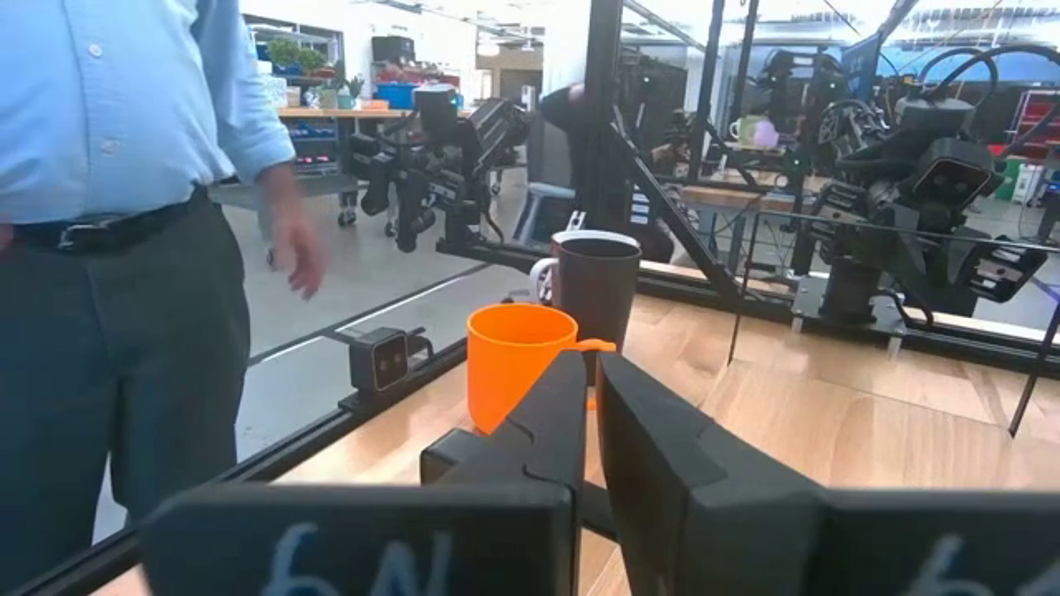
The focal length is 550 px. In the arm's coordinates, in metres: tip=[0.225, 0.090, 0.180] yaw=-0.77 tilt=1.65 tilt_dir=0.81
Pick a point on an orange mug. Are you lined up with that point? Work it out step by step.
Orange mug: pixel (517, 365)
Going straight down, the gripper lands: below the image
Offset right in the image ≈ -0.013 m
Offset up in the image ≈ 0.272 m
Image right, in the arm's axes = (cos(yaw), sin(yaw)) = (cos(-0.77), sin(-0.77)) = (0.718, -0.696)
Image up, in the arm's axes = (-sin(yaw), cos(yaw)) = (0.696, 0.718)
Move = offset right × image right + offset up × image up = -0.013 × (0.718, -0.696) + 0.272 × (0.696, 0.718) = (0.180, 0.204) m
New position = tip + move = (0.225, 0.090) + (0.180, 0.204) = (0.405, 0.294) m
Length of the move = √(0.180² + 0.204²) = 0.272 m
Lined up (within 0.02 m)? 0.272 ≥ 0.02, so no
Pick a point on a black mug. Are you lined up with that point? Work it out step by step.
Black mug: pixel (598, 290)
Going straight down, the gripper lands: below the image
Offset right in the image ≈ 0.056 m
Offset up in the image ≈ 0.380 m
Image right, in the arm's axes = (cos(yaw), sin(yaw)) = (cos(-0.77), sin(-0.77)) = (0.718, -0.696)
Image up, in the arm's axes = (-sin(yaw), cos(yaw)) = (0.696, 0.718)
Move = offset right × image right + offset up × image up = 0.056 × (0.718, -0.696) + 0.380 × (0.696, 0.718) = (0.305, 0.234) m
New position = tip + move = (0.225, 0.090) + (0.305, 0.234) = (0.530, 0.324) m
Length of the move = √(0.305² + 0.234²) = 0.384 m
Lined up (within 0.02 m)? 0.384 ≥ 0.02, so no
